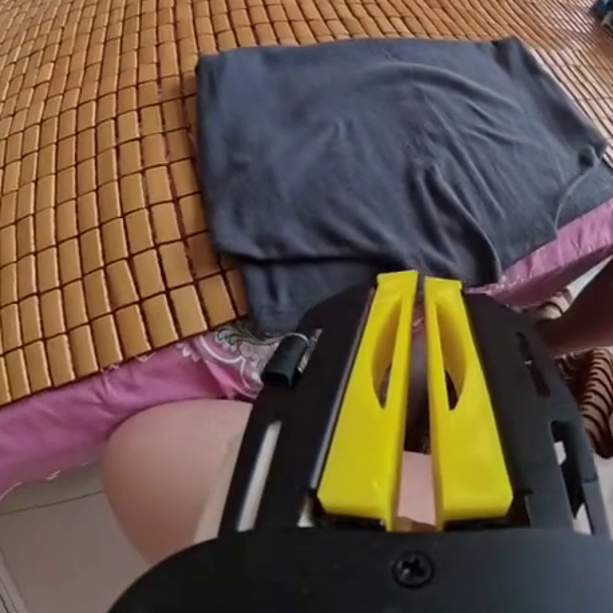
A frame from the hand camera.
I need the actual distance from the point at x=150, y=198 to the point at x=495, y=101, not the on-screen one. ~0.461 m
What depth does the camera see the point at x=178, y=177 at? ~0.374 m
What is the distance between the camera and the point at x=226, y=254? ~0.351 m
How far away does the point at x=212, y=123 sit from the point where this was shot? ~0.384 m
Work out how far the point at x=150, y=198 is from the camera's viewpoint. ~0.363 m
